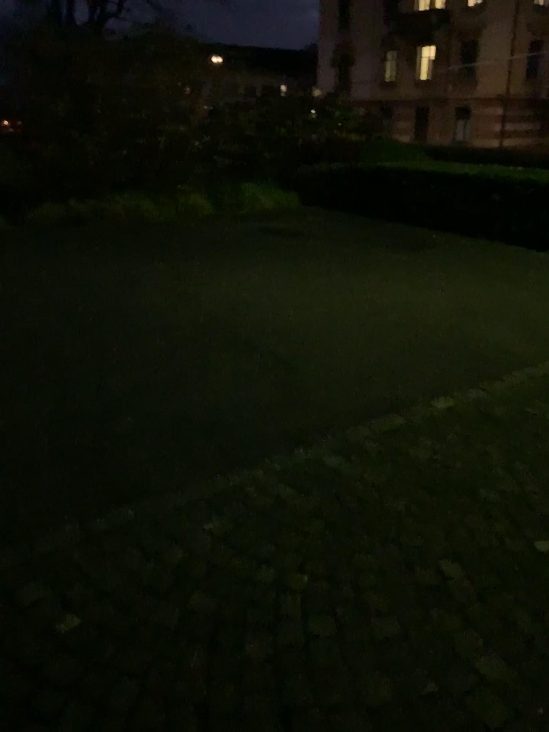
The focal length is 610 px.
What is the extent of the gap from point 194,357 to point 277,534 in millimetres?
1775

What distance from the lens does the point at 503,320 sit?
455cm

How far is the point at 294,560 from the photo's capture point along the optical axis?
6.70 feet

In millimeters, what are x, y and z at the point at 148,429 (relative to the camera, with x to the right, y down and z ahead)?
(-585, 333, 2879)

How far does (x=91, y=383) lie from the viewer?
3.36m

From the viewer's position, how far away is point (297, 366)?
3656mm

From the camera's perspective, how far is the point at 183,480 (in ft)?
8.18

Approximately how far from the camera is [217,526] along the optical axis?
2223 millimetres

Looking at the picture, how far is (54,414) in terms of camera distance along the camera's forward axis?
300 centimetres

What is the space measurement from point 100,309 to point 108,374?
135cm

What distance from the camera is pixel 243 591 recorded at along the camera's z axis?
6.23ft

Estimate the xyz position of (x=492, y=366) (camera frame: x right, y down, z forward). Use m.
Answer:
(1.32, 0.05, 3.69)

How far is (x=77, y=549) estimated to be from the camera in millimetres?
2078

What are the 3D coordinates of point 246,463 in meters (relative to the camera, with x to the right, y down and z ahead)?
(-0.12, 0.45, 2.63)

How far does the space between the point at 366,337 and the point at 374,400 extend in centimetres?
98
